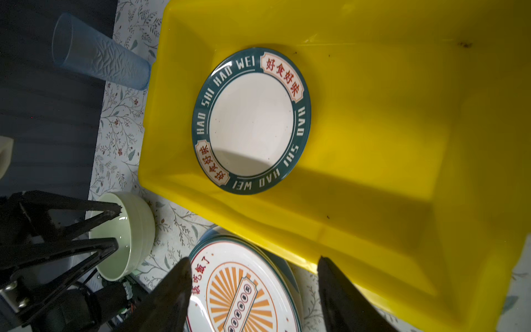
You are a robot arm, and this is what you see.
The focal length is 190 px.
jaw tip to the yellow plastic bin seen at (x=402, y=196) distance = 195 mm.
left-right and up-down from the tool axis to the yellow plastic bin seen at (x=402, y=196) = 163 mm right; 36 mm down.
